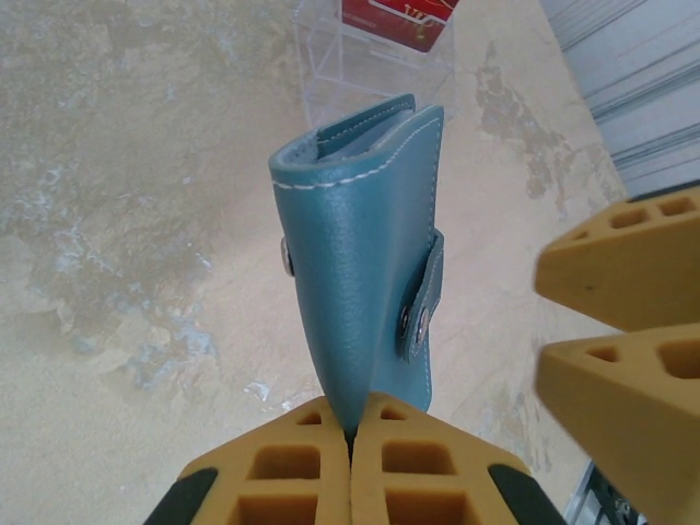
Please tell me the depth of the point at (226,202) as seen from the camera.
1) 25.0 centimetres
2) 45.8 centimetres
1)

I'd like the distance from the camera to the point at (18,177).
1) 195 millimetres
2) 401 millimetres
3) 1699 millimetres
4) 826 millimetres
1)

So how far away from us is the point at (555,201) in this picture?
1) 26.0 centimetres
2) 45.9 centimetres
2)

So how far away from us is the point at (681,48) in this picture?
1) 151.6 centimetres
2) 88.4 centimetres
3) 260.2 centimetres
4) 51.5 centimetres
4)

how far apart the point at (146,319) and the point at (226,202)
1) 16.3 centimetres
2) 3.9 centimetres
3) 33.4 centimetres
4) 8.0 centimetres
4)

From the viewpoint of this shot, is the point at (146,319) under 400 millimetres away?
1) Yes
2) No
1)

